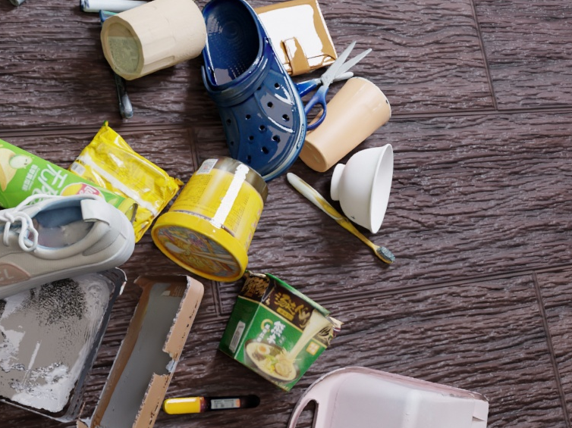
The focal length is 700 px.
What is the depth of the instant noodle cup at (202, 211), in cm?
83.3
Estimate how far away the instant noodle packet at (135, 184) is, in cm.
83.5
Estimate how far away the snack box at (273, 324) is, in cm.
83.0
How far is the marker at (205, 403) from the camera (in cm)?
83.3
